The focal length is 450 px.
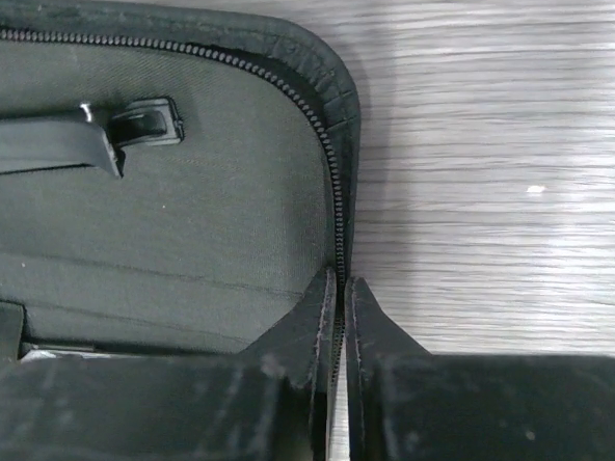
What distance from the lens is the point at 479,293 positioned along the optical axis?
0.143 m

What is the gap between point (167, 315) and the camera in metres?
0.175

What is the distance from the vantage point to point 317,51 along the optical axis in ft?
0.428

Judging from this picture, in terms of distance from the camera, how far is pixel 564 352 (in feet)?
0.463

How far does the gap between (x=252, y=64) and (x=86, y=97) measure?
59 millimetres

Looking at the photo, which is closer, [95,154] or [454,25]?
[454,25]

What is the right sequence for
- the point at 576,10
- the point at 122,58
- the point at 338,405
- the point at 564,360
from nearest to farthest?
the point at 564,360
the point at 576,10
the point at 122,58
the point at 338,405

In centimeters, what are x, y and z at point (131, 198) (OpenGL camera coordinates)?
(-6.1, 1.1, -16.3)

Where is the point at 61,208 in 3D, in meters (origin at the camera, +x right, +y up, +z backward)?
(-0.088, 0.008, -0.171)

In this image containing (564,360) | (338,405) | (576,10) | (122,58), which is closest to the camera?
(564,360)

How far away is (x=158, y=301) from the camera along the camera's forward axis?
174mm

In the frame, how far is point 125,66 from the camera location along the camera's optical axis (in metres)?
0.144

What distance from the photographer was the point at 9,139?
6.25 inches

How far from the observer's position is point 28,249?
18.2cm

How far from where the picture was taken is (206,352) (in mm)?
175

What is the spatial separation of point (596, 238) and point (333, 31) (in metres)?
0.100

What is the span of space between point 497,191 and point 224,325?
10.6 centimetres

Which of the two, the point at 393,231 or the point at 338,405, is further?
the point at 338,405

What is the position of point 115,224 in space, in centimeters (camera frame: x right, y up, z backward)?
(-6.8, 0.2, -16.8)

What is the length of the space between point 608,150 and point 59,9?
0.557ft

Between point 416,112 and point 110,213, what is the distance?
112 millimetres

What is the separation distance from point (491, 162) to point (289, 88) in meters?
0.064

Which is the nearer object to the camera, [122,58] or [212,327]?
[122,58]
